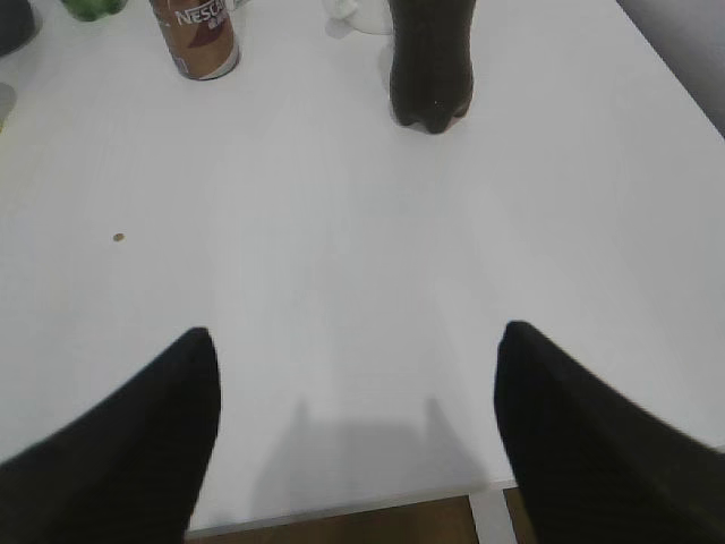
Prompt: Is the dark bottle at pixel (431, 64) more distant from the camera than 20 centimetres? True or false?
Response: True.

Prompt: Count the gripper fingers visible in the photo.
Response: There are two gripper fingers.

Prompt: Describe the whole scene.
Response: A mostly empty white table fills the view, with a small brown spot on its left side. Along the top edge are a brown Nescafé container, a dark bottle-like object, a white object and something green, all partly cut off. Two dark, blurry gripper fingers reach in from the bottom corners, and a brown surface shows below the table's near edge.

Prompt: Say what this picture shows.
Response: A white tabletop with a few items along its far edge, including a brown Nescafé container and a dark bottle-like object, seen between two dark gripper fingers.

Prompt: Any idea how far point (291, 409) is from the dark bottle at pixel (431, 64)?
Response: Just about 21.2 centimetres.

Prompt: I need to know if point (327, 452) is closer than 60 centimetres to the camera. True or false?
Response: True.

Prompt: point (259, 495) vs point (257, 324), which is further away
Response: Point (257, 324), by depth.

